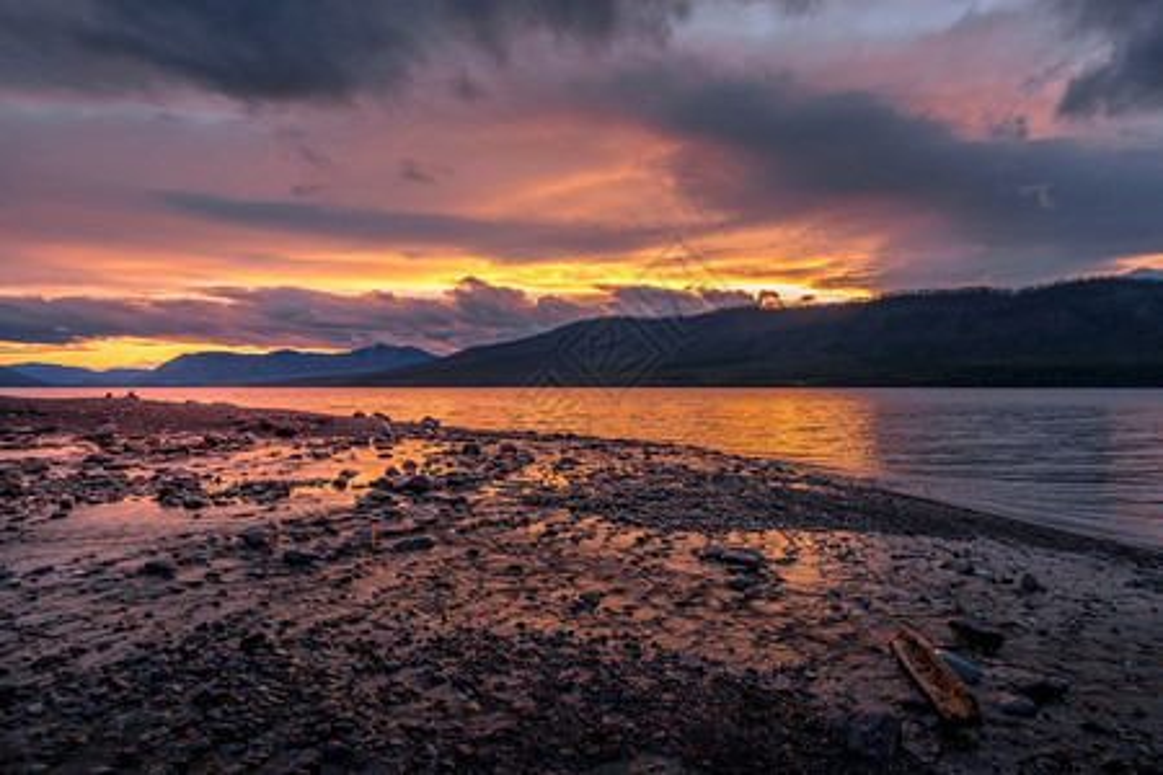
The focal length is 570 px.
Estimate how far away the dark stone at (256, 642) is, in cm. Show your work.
Opposite edges: (239, 647), (272, 641)
Physical span ≈ 36.5 cm
Apparent span = √((272 − 239)² + (647 − 641)²) = 34 px
Distance from the camera = focal length × physical span / apparent span = 570 × 36.5 / 34 = 611.9 cm
